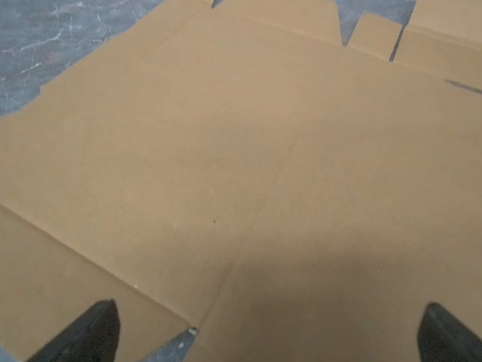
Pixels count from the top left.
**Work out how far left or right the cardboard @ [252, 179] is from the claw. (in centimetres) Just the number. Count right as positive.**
-0.9

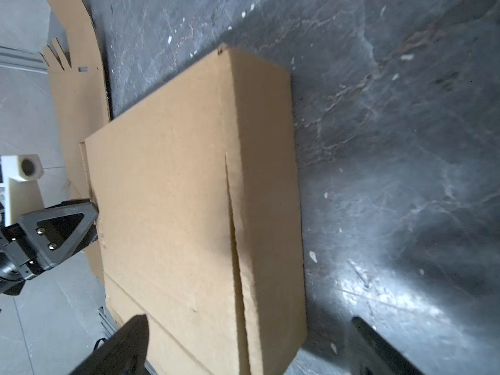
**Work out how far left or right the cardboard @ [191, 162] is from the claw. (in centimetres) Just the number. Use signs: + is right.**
-2.9

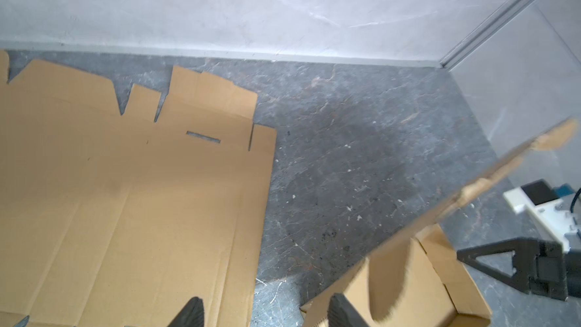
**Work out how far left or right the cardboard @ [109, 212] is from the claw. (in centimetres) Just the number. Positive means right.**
-21.6

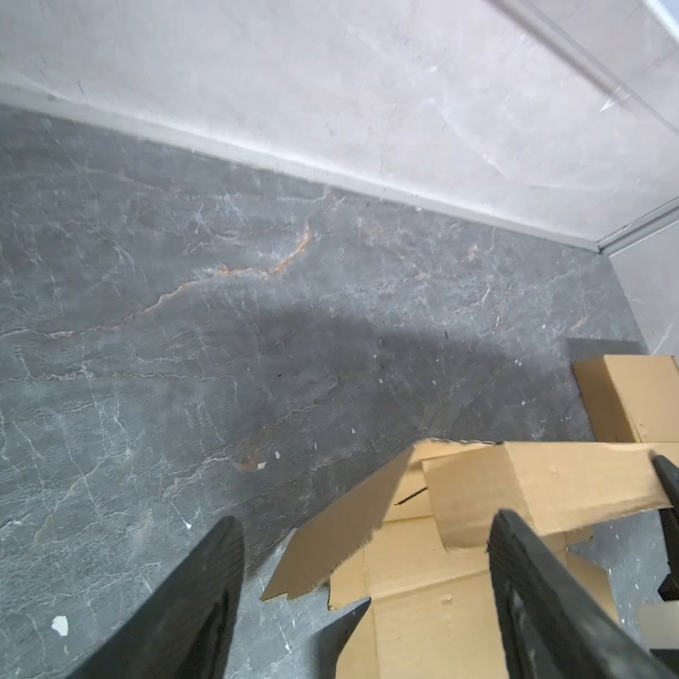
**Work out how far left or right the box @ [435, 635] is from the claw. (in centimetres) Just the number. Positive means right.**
5.7

